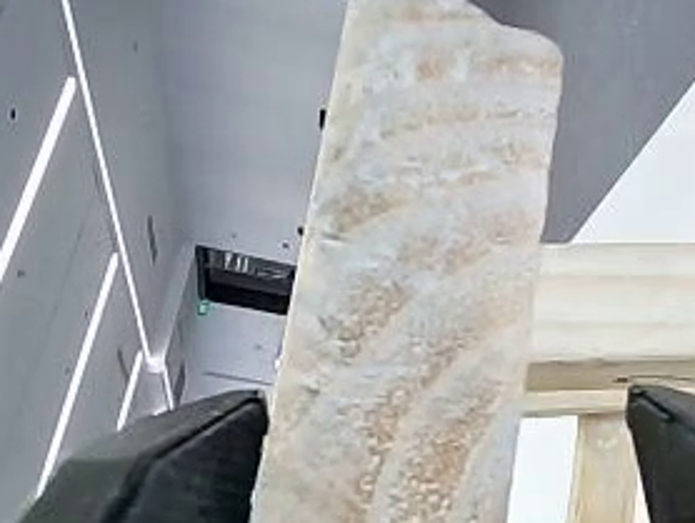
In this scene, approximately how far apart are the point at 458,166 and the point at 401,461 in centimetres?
3.8

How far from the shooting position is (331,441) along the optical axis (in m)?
0.08

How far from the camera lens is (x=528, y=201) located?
95 mm

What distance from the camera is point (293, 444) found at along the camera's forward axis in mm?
81

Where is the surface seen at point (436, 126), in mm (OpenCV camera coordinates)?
(11, -17, 98)

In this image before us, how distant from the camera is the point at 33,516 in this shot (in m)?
0.07

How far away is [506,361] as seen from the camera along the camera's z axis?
86 mm

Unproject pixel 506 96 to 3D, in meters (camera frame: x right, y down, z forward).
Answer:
(0.021, -0.021, 0.100)

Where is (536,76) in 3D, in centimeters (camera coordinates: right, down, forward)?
(2.5, -2.4, 10.2)

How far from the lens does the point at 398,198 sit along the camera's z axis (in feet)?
0.31

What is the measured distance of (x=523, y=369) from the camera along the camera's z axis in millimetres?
86

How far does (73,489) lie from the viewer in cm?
6.8

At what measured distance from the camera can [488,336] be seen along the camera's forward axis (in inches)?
3.42
